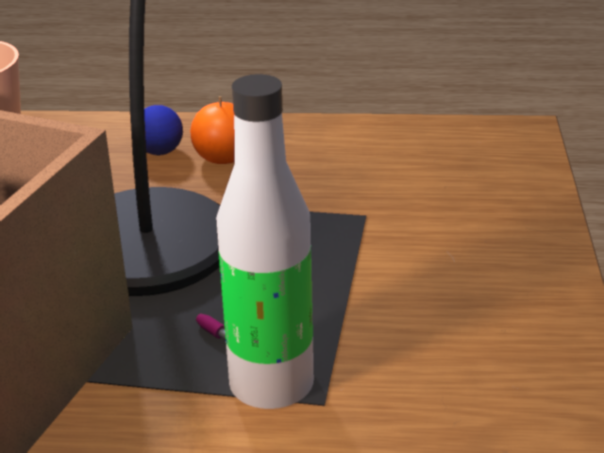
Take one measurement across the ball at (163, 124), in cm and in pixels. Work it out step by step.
Real span ≈ 4.6 cm
Edge pixels: (162, 105), (165, 154)
Span in the image = √((165 - 162)² + (154 - 105)²) = 49 px
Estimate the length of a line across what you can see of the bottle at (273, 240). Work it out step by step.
Real span ≈ 5.8 cm
Edge pixels: (219, 242), (310, 240)
Span in the image = √((310 - 219)² + (242 - 240)²) = 91 px
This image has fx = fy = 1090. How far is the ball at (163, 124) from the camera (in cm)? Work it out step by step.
Depth = focal length × real span / span in the image = 1090 × 4.6 / 49 = 102.3 cm
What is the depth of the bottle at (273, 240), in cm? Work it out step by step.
Depth = focal length × real span / span in the image = 1090 × 5.8 / 91 = 69.5 cm
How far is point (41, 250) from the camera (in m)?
0.69
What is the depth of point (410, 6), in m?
3.21
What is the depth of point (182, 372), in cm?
78.2
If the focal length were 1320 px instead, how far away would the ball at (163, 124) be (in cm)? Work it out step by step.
Depth = focal length × real span / span in the image = 1320 × 4.6 / 49 = 123.9 cm
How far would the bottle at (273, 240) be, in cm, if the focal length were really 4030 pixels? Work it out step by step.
Depth = focal length × real span / span in the image = 4030 × 5.8 / 91 = 256.9 cm
